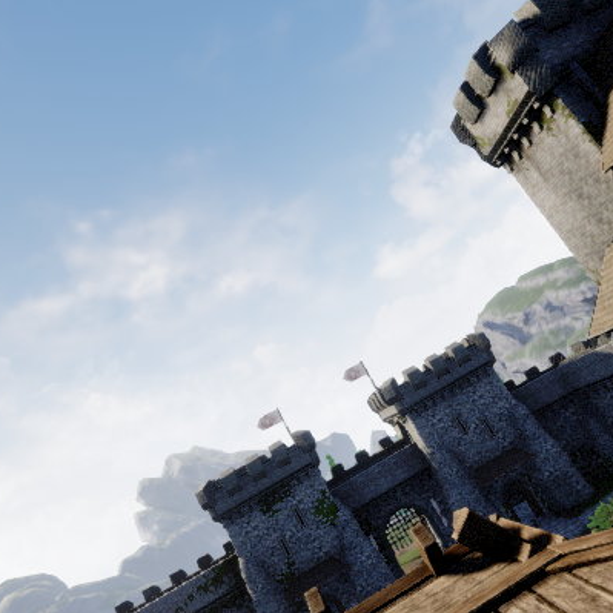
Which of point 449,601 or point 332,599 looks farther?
point 332,599

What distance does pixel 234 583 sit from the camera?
44.9m

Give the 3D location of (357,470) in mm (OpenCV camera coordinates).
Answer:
(5332, 17462, 51634)

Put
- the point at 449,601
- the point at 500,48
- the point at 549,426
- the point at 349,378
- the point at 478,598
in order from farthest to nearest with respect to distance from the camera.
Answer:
the point at 349,378, the point at 549,426, the point at 500,48, the point at 449,601, the point at 478,598

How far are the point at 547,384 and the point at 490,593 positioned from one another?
5091cm

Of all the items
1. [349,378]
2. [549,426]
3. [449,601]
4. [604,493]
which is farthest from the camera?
[349,378]

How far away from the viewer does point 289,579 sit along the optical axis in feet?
140

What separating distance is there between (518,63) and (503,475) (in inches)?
1411

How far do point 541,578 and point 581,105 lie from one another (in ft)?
81.6

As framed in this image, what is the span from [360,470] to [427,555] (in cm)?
4945

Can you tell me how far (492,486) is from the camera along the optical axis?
44.2 meters

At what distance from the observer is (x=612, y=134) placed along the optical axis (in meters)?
21.8

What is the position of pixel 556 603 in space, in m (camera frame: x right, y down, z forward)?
(1.72, 2.04, 3.36)

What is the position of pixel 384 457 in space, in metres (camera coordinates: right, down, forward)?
(8.31, 16.11, 52.07)

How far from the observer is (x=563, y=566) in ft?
12.2

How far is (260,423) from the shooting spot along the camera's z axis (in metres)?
55.4

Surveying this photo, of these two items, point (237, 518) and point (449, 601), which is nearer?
point (449, 601)

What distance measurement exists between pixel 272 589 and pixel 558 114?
41.2m

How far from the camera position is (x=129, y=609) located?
47923 millimetres

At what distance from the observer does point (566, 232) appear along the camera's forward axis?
88.4 ft

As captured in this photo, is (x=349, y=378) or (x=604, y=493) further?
(x=349, y=378)

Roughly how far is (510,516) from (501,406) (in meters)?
9.91

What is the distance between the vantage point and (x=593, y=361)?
152 feet
